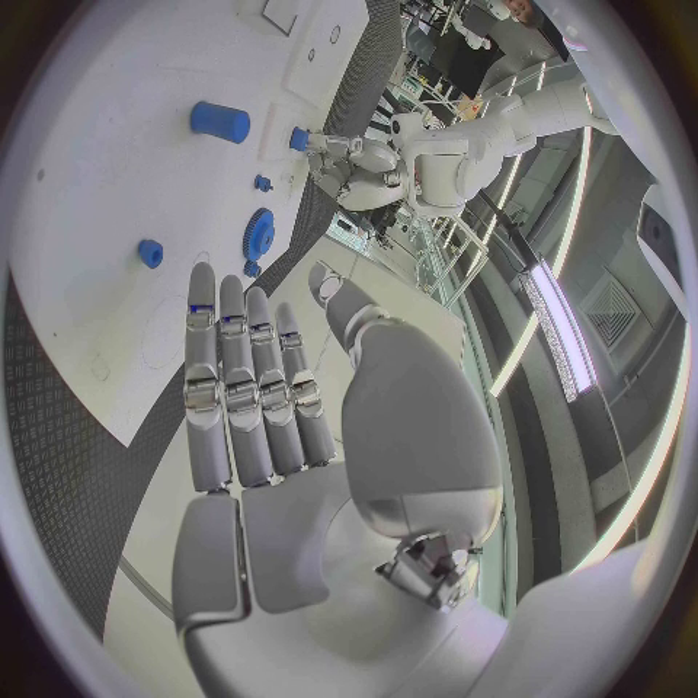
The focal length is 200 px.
In terms of distance to the camera, which is greater: the spot at pixel (434, 325) or the spot at pixel (201, 230)? the spot at pixel (434, 325)
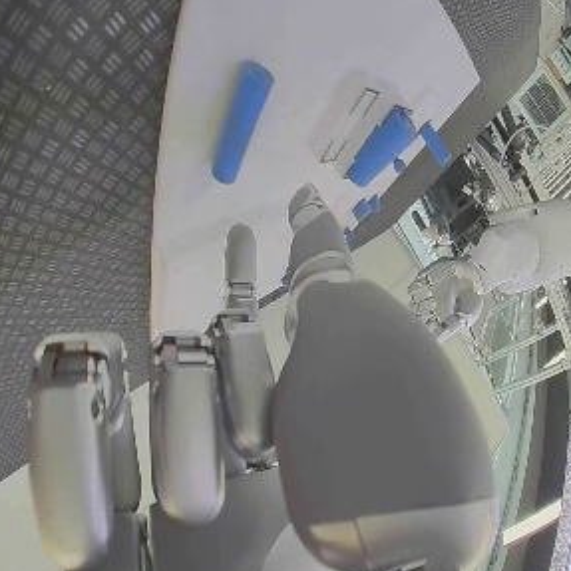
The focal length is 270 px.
In terms of distance to the camera, which is greater: the spot at pixel (245, 50) or the spot at pixel (438, 56)? the spot at pixel (438, 56)
